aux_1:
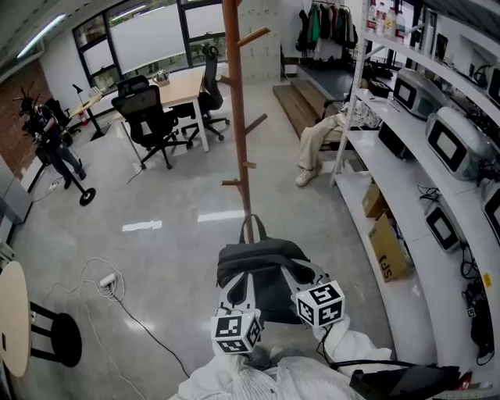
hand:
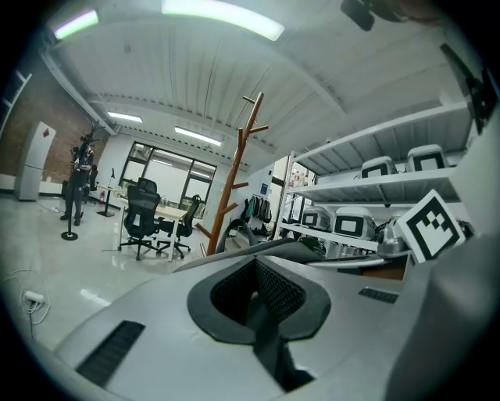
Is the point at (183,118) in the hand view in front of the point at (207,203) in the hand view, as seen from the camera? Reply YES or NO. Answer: YES
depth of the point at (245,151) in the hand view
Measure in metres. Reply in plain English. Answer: It's roughly 3.53 m from the lens.
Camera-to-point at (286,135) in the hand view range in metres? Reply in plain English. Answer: It's roughly 2.41 m from the lens.
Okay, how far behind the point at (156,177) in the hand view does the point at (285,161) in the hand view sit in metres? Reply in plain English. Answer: Estimated 1.51 m.
